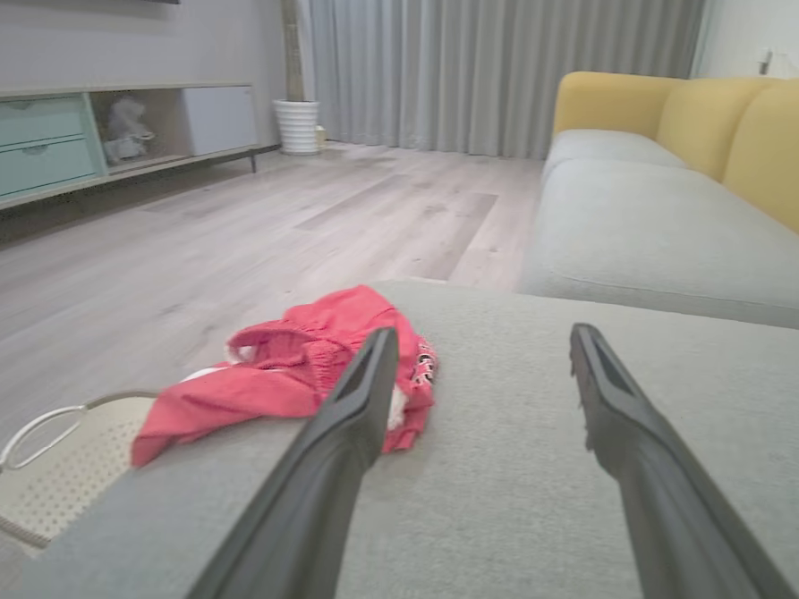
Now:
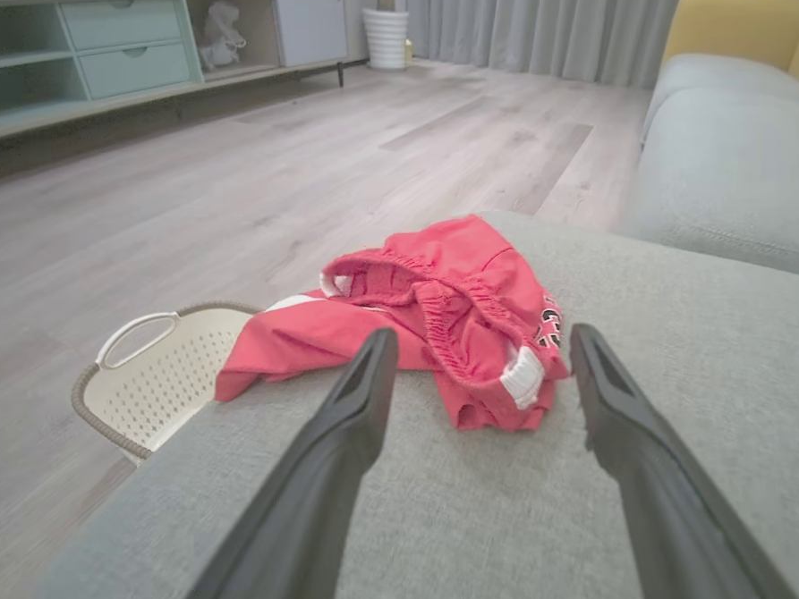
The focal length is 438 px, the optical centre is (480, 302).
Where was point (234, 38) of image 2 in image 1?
[141, 132]
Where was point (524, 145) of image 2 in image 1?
[436, 216]
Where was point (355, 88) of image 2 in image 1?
[268, 172]
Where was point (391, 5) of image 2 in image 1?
[301, 96]
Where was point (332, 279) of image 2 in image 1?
[237, 350]
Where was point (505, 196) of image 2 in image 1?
[420, 264]
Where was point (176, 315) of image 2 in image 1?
[84, 408]
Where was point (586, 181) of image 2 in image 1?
[494, 245]
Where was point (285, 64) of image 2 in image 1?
[195, 154]
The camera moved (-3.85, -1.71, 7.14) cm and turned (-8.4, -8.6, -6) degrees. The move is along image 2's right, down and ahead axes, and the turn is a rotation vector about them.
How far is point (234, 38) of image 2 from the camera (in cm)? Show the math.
Same point in image 1: (141, 132)
Lens distortion: too large to triangulate
Estimated depth ≈ 205.1 cm
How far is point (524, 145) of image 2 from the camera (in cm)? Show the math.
Same point in image 1: (436, 216)
Lens distortion: small
With the camera's turn undone = (436, 216) rotated by (8.4, 8.6, 6) degrees = (515, 146)
Parallax in x = 515 - 524 = -9 px, too small to triangulate
Estimated depth ≈ 189.2 cm
